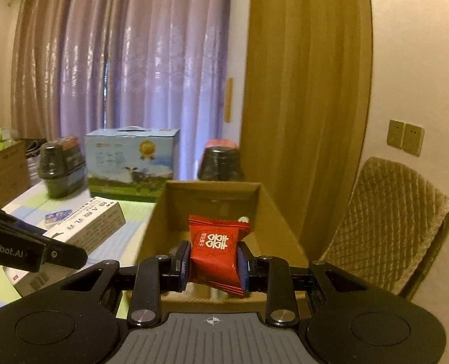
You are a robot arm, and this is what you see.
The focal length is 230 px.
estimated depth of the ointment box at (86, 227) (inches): 6.9
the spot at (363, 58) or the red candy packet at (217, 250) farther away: spot at (363, 58)
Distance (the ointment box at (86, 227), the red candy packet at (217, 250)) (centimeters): 12.2
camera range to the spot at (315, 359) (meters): 0.040
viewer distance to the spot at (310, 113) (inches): 31.3
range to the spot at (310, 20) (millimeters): 672
